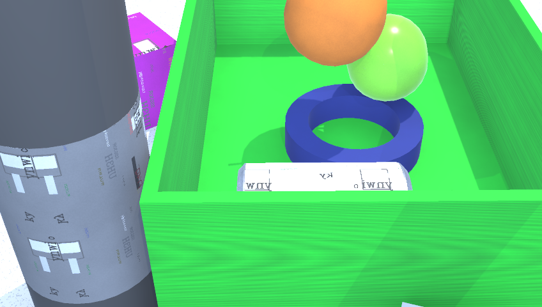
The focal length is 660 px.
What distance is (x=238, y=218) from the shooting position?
341 millimetres

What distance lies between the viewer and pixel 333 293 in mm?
378

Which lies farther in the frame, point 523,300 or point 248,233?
point 523,300

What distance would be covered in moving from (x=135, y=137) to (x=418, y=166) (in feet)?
0.885

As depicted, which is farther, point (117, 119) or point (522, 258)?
point (522, 258)

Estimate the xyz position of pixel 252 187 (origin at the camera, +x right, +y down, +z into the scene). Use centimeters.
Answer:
(-1.1, 2.1, 40.9)

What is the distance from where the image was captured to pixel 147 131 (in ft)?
1.912

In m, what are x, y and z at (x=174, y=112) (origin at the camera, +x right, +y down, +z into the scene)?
(-0.059, -0.025, 0.398)

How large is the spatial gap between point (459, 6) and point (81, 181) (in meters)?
0.454

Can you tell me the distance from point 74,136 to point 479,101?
15.45 inches

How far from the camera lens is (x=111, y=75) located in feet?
1.028

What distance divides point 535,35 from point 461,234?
19.4 cm

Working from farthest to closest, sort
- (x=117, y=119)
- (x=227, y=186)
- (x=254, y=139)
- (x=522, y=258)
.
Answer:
(x=254, y=139) > (x=227, y=186) > (x=522, y=258) > (x=117, y=119)

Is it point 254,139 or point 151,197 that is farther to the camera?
point 254,139

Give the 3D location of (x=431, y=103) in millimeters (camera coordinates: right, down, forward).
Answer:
(149, -46, 608)

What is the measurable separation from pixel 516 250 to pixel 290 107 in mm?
254

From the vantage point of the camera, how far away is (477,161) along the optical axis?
541 millimetres

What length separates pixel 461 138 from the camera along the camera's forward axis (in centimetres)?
56.6

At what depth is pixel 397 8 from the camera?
67.2cm

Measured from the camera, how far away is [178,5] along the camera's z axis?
77.7 centimetres

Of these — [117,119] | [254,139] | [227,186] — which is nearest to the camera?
[117,119]

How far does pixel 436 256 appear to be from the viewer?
1.177 ft

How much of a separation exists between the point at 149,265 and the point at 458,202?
18.7 centimetres
